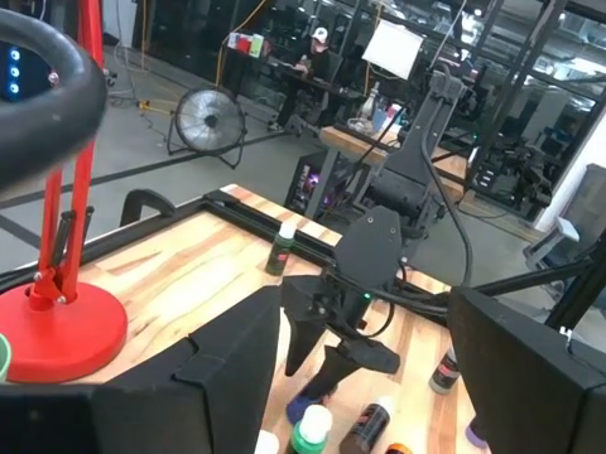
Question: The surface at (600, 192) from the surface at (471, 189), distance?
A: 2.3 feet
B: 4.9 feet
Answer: B

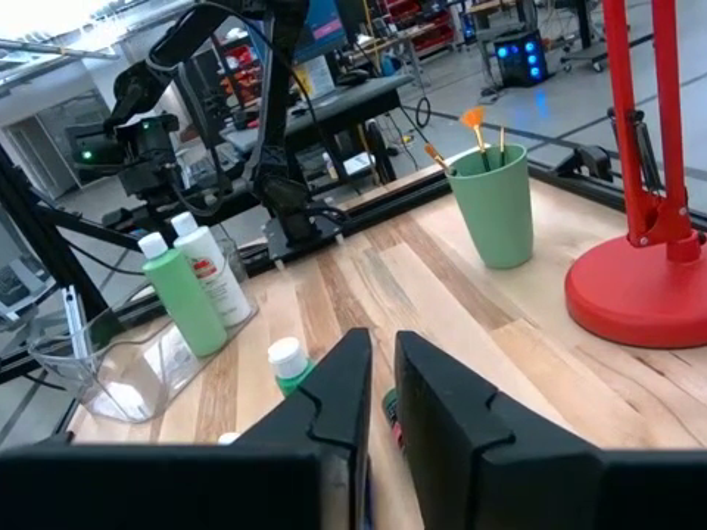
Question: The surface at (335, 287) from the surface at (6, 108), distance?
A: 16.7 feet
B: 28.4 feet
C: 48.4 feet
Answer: A

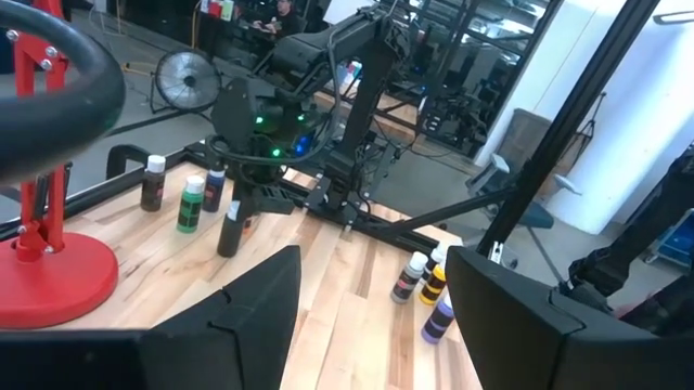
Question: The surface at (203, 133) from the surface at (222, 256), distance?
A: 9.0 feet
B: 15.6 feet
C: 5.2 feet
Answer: A

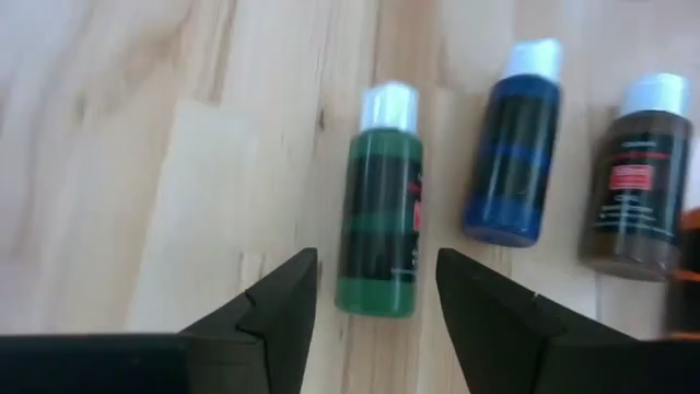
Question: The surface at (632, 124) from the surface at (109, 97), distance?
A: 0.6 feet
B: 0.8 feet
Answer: B

